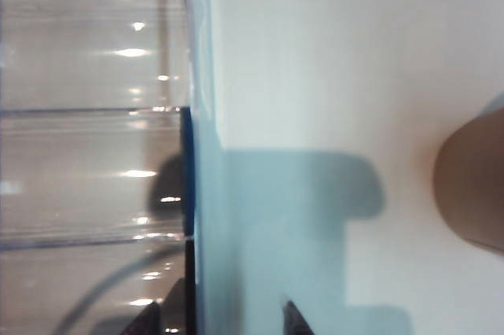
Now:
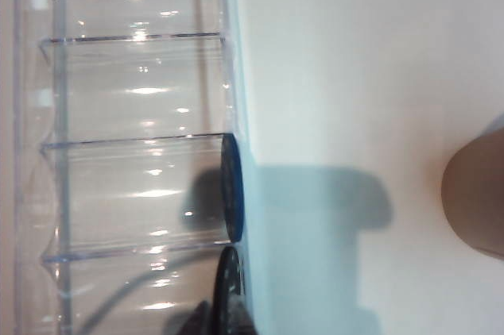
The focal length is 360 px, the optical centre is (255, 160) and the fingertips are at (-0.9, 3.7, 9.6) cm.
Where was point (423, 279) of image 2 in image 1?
[415, 273]
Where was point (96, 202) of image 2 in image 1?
[36, 184]
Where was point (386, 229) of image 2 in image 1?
[377, 218]
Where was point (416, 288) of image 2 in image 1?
[408, 283]
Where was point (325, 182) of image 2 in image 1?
[307, 167]
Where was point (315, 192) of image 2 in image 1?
[294, 178]
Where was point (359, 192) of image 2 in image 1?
[347, 177]
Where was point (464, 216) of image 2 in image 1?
[458, 204]
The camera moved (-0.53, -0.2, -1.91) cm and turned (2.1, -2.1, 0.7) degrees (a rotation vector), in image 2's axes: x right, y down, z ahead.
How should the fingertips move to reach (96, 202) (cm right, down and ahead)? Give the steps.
In image 1: (36, 184)
Lens distortion: small
Corrected for the turn = (36, 184) rotated by (-2.1, 2.1, -0.7) degrees = (53, 199)
Parallax in x = 53 - 96 = -43 px
Pixels from centre = 53 - 255 = -202 px
Depth = (focal length * move right - pixels from centre * move ahead) / parallax = (360 * (-0.53) - (-202) * (-1.91)) / (-43) = (-190.8 - 385.82) / (-43) = -576.62 / (-43) = 13.4 cm
Right of the camera = (x - centre x) * depth / focal length = (96 - 255) * 13.4 / 360 = -5.9 cm
Down from the camera = (y - centre y) * depth / focal length = (202 - 160) * 13.4 / 360 = 1.6 cm
Offset = (right, down, depth) - fingertips = (-5.9, 1.6, 13.4) - (-0.9, 3.7, 9.6) = (-5.0, -2.1, 3.8) cm
Would closing now pinch that exact spot? no
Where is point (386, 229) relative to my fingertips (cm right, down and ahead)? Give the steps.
In image 1: (377, 218)
Lens distortion: small
Corrected for the turn = (377, 218) rotated by (-2.1, 2.1, -0.7) degrees = (394, 231)
Parallax in x = 394 - 386 = 8 px, too small to triangulate
Depth ~ 15.1 cm
Right of the camera = (x - centre x) * depth / focal length = (386 - 255) * 15.1 / 360 = 5.5 cm
Down from the camera = (y - centre y) * depth / focal length = (229 - 160) * 15.1 / 360 = 2.9 cm
Offset = (right, down, depth) - fingertips = (5.5, 2.9, 15.1) - (-0.9, 3.7, 9.6) = (6.4, -0.8, 5.5) cm
Would closing now pinch that exact spot? no
